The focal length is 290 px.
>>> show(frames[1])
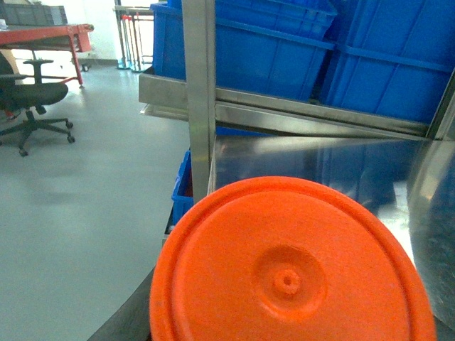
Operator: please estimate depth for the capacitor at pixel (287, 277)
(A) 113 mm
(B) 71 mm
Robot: B
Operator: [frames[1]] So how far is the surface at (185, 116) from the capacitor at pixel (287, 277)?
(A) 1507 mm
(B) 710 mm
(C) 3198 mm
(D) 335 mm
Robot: B
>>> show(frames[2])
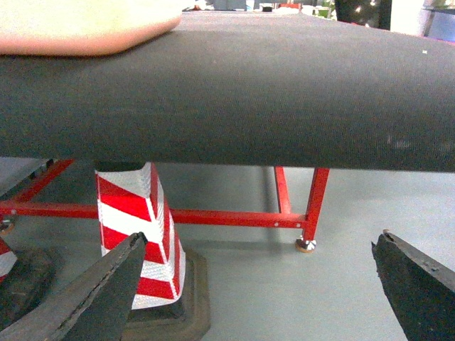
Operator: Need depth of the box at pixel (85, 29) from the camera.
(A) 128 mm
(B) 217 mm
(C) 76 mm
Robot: B
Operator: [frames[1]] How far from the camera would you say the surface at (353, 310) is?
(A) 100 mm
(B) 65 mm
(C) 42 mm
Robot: B
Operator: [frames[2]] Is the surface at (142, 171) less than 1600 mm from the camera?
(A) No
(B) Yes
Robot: B
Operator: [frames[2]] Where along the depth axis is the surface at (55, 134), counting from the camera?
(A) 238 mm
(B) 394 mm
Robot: A
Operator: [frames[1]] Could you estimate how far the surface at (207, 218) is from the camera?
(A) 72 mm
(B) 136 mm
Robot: A
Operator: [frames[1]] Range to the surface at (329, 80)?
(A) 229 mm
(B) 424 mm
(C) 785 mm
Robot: C
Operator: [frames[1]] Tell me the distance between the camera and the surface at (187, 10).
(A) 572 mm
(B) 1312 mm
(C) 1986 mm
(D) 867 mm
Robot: A
